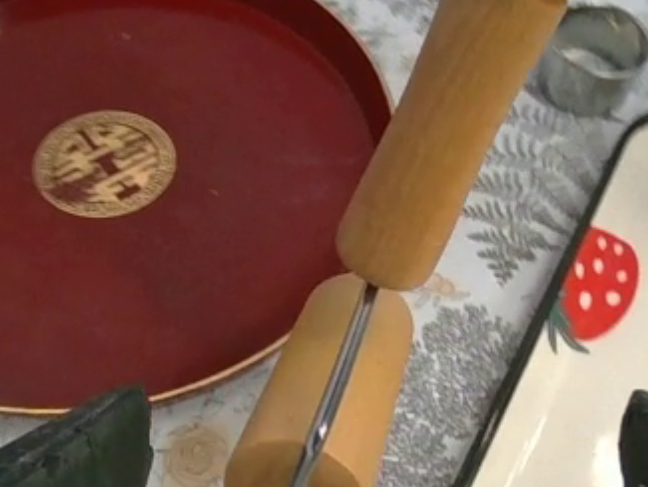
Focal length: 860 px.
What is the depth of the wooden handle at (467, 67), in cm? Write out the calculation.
Physical size: about 2.5 cm
Edge pixels: (422, 45), (517, 93)
Size in the image = sqrt((517 - 422)^2 + (93 - 45)^2) = 106 px
Depth = focal length * physical size / size in the image = 860 * 2.5 / 106 = 20.3 cm
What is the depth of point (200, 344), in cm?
39.4
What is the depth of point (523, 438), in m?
0.385
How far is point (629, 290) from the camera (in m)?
0.431
